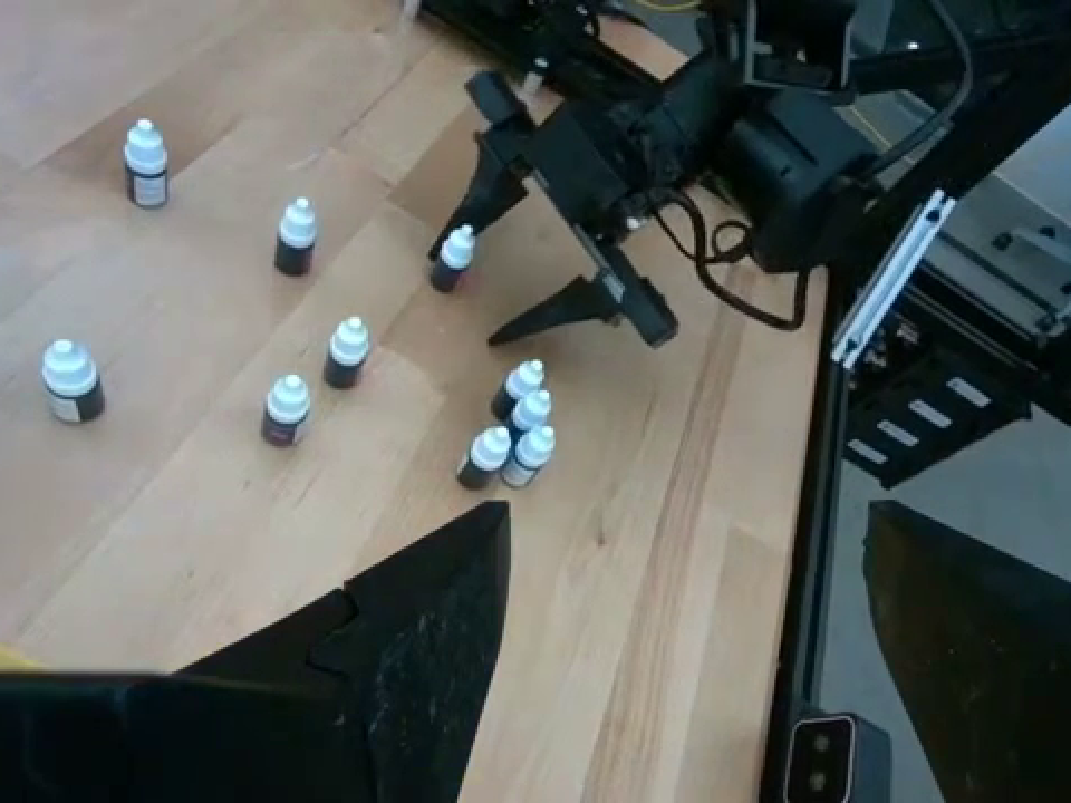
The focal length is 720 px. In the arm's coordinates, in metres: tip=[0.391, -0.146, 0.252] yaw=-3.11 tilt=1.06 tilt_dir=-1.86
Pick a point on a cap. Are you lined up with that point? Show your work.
Cap: at (295, 226)
Spot straight below the gripper: (318, 778)
Error right in the image ≈ -0.076 m
Error up in the image ≈ 0.245 m
Image right, in the arm's axes = (cos(yaw), sin(yaw)) = (cos(-3.11), sin(-3.11)) = (-1.000, -0.032)
Image up, in the arm's axes = (-sin(yaw), cos(yaw)) = (0.032, -1.000)
Move = error right × image right + error up × image up = -0.076 × (-1.000, -0.032) + 0.245 × (0.032, -1.000) = (0.084, -0.243) m
Target = tip + move = (0.391, -0.146) + (0.084, -0.243) = (0.475, -0.389) m
Length of the move = √(0.084² + (-0.243)²) = 0.257 m
Lined up (within 0.02 m)? 0.257 ≥ 0.02, so no
